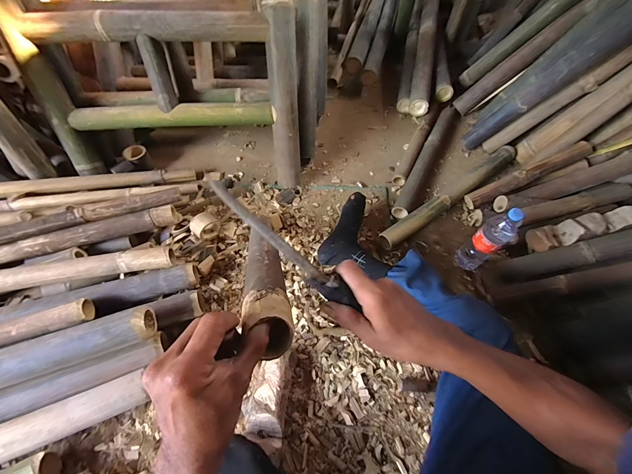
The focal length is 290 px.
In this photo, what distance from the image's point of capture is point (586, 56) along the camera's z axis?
0.855 metres

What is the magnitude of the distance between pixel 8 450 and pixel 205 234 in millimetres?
561

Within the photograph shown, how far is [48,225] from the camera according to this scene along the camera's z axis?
2.434ft

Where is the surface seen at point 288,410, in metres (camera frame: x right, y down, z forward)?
(-0.060, 0.376, 0.638)

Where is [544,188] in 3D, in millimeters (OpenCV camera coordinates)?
(718, -152, 923)

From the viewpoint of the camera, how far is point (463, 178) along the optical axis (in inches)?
40.02

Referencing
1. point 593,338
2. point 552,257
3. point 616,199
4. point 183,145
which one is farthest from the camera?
point 183,145

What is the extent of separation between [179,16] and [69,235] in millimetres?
611

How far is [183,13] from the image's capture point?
705 millimetres

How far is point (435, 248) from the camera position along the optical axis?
887 millimetres

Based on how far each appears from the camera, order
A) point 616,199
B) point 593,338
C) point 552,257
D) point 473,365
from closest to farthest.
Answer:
point 473,365
point 593,338
point 552,257
point 616,199

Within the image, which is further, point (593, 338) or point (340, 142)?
point (340, 142)

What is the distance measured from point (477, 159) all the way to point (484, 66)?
42.6 cm

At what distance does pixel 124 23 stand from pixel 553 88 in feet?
3.997

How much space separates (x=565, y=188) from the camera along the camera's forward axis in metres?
0.910

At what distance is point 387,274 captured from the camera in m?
0.688

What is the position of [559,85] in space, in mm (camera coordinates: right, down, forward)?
(752, -471, 911)

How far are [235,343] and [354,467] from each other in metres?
0.492

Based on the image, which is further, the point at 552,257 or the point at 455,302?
the point at 552,257

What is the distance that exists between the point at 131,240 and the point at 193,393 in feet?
2.460

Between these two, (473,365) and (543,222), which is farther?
(543,222)

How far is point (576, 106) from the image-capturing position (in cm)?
93.9

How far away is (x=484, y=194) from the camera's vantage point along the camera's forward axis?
36.50 inches
